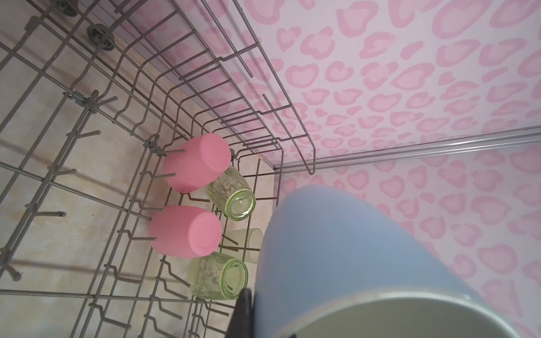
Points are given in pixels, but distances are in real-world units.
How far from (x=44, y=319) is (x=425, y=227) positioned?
0.84 meters

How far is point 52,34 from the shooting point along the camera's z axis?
27.7cm

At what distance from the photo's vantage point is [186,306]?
42.7 cm

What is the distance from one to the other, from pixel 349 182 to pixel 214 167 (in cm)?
60.4

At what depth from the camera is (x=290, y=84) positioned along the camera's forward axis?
0.52m

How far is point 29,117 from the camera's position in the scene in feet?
0.81

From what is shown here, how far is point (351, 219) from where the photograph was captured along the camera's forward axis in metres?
0.09

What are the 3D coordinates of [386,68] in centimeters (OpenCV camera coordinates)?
(24.0, -19.4, 47.3)

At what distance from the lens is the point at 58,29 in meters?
0.28

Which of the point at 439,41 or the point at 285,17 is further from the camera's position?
the point at 439,41

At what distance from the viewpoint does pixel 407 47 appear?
0.43 metres

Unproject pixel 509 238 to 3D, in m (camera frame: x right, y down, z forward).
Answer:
(0.607, 0.166, 0.581)

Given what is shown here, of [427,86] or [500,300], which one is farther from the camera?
[500,300]

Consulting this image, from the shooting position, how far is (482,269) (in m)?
0.58

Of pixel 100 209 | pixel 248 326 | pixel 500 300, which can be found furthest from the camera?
pixel 500 300

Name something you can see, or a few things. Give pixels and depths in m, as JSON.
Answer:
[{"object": "dish rack", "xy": [91, 101], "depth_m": 0.287}]

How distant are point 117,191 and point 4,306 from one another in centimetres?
16.5

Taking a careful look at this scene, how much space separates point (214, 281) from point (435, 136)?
2.337 feet
